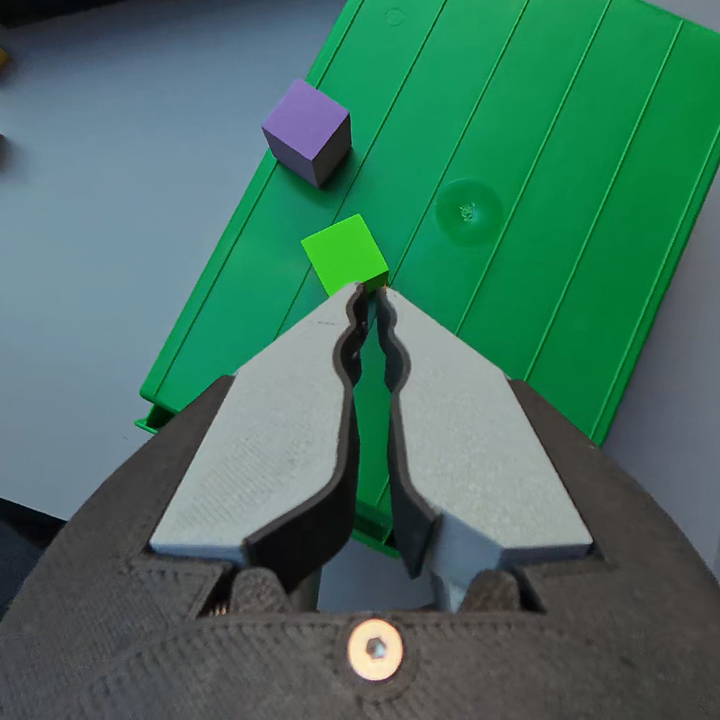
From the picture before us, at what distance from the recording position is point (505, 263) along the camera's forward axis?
0.635ft

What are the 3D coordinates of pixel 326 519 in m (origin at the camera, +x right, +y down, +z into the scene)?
(-0.005, 0.024, 0.072)

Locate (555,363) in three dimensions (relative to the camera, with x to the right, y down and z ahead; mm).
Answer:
(84, 0, 191)

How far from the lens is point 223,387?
9.5 centimetres

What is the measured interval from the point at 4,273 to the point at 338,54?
10.19 inches

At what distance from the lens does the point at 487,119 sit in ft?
0.648

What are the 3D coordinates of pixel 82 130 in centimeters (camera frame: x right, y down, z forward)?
(-18.8, -15.9, 30.9)

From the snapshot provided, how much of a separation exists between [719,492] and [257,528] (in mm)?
331

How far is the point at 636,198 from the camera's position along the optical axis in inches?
7.64

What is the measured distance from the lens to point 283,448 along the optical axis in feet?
0.265

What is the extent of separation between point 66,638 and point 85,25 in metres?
0.401

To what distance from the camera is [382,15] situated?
202mm

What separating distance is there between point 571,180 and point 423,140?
0.223 ft

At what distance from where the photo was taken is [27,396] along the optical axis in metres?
0.300

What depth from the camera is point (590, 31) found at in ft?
0.653

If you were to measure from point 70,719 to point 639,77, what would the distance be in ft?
0.893

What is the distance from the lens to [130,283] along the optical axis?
0.303 m
